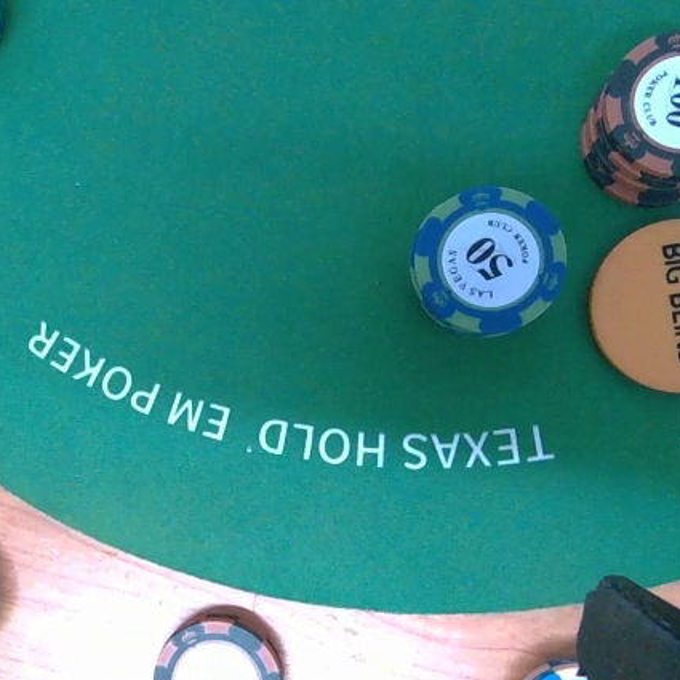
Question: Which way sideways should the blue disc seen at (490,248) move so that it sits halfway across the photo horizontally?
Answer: left

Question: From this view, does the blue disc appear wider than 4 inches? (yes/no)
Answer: no

